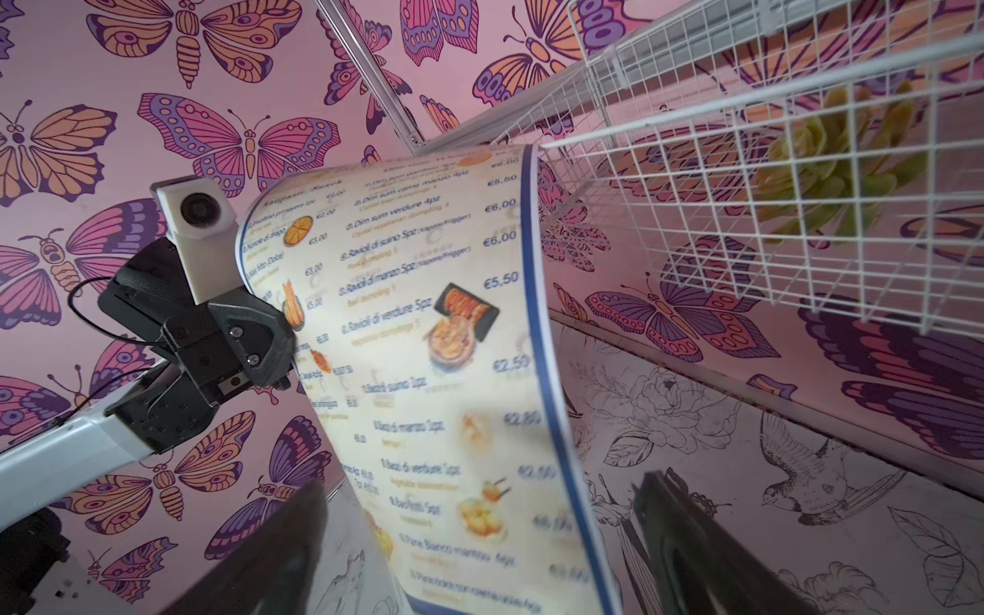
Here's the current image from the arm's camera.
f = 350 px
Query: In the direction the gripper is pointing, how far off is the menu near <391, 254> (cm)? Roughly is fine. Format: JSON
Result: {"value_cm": 6}
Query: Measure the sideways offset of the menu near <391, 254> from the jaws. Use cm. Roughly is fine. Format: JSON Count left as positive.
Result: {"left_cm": 3}
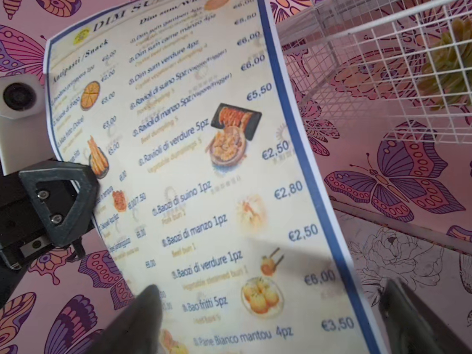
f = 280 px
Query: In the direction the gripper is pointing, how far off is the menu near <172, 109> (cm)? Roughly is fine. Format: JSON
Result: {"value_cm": 8}
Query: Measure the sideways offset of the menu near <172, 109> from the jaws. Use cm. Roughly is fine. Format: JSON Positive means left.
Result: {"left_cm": 5}
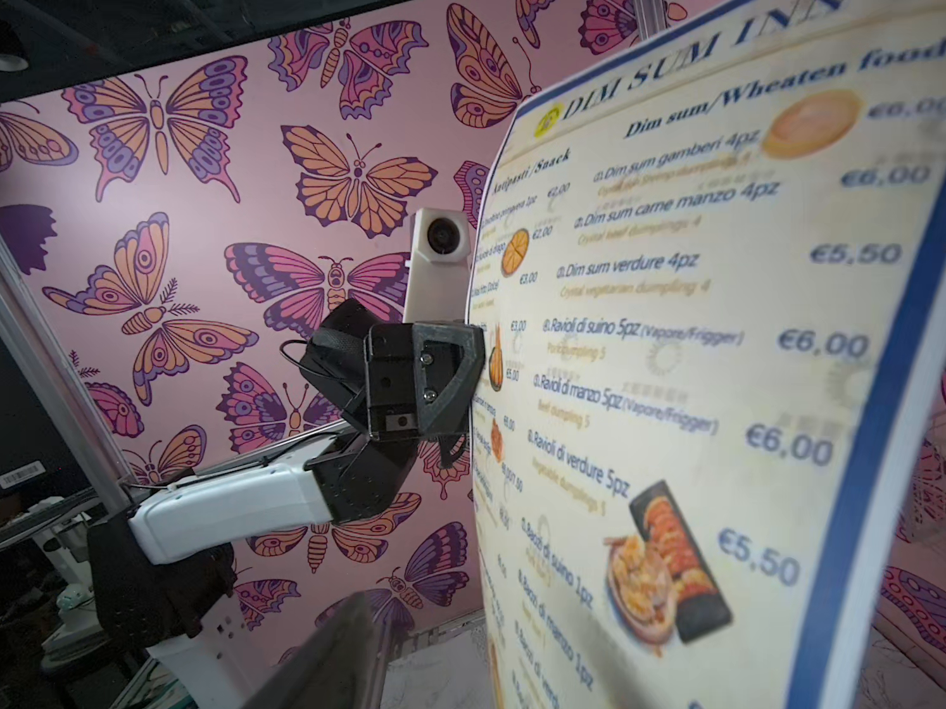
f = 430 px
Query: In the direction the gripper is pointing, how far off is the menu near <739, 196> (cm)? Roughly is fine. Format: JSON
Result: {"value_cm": 2}
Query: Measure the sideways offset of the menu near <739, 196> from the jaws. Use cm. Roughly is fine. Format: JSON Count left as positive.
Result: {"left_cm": -4}
